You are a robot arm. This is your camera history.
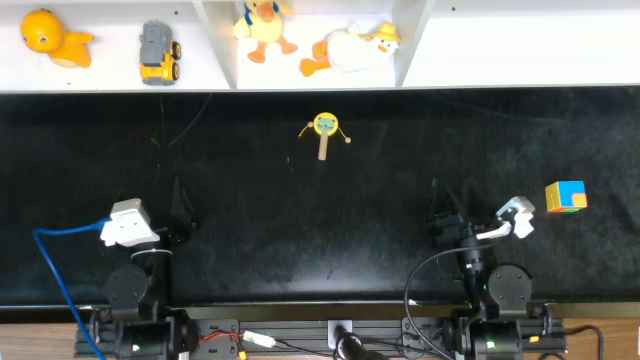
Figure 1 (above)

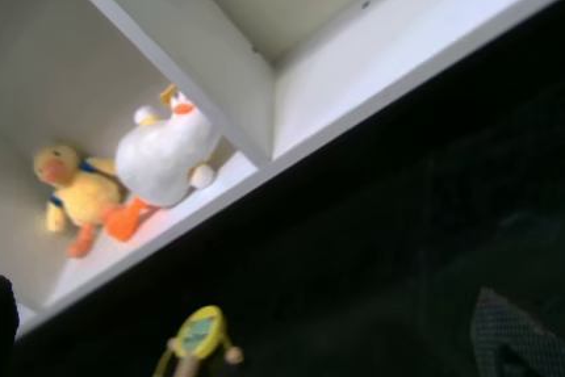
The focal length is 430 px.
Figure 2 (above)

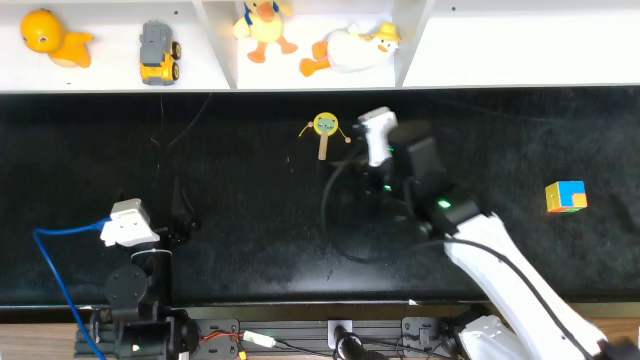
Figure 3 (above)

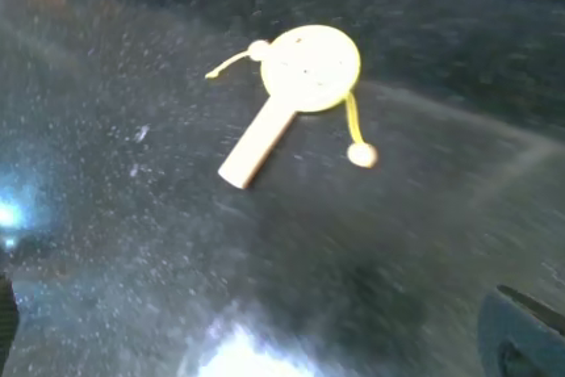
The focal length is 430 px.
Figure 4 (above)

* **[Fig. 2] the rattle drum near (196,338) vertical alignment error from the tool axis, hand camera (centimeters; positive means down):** +24.2
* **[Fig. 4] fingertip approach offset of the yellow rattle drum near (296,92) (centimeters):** 15.0
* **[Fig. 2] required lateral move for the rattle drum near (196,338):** left
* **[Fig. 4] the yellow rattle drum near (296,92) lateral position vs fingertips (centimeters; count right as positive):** +3.7
